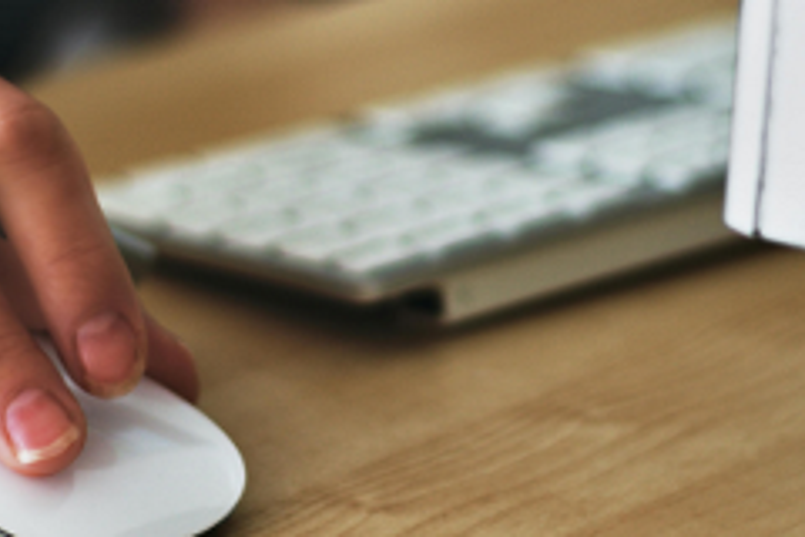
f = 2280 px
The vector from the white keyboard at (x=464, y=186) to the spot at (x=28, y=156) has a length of 27 cm.
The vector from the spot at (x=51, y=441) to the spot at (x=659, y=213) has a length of 32 cm.
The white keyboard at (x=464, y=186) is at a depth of 89 cm.
